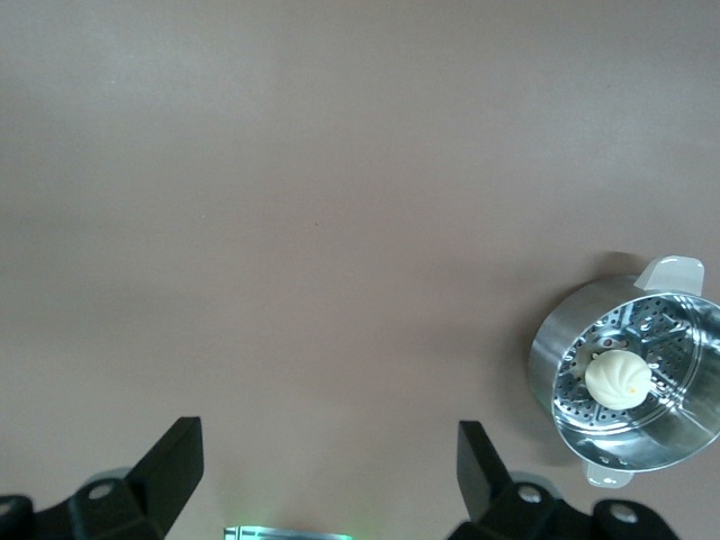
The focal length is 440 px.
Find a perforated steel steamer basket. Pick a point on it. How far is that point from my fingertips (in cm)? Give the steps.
Where the fingertips would meet: pixel (334, 430), depth ≈ 16.4 cm
Perforated steel steamer basket: pixel (654, 315), depth ≈ 55.6 cm
Forward = object depth - fingertip depth = 55.6 - 16.4 = 39.2 cm
Right of the fingertips ≈ 38.6 cm
Down from the fingertips ≈ -0.3 cm
Total distance = √(forward² + right² + down²) = √(39.2² + 38.6² + (-0.3)²) = 55.0 cm
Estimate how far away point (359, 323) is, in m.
0.567
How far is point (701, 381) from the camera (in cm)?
56.0
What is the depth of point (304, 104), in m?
0.489
